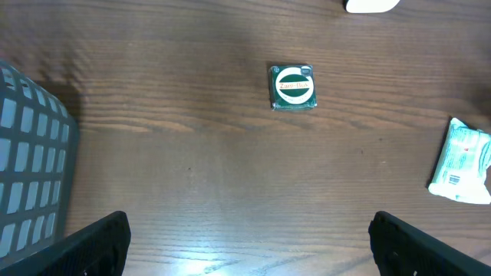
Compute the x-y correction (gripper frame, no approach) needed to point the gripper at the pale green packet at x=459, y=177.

314mm to the right and 140mm down

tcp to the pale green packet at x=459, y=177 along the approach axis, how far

233mm

